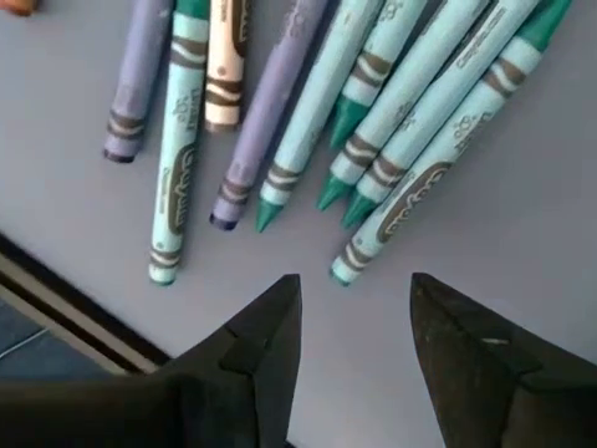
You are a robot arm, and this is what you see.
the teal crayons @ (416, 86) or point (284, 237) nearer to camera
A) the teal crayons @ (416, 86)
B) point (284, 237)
A
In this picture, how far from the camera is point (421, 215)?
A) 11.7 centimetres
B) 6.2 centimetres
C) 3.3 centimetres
A
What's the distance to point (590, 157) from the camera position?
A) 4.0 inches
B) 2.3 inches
A
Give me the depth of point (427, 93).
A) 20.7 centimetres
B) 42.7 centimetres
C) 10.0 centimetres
C
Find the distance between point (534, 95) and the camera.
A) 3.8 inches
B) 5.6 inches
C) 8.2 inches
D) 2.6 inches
A
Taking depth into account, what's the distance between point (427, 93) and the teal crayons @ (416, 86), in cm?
0.4 centimetres
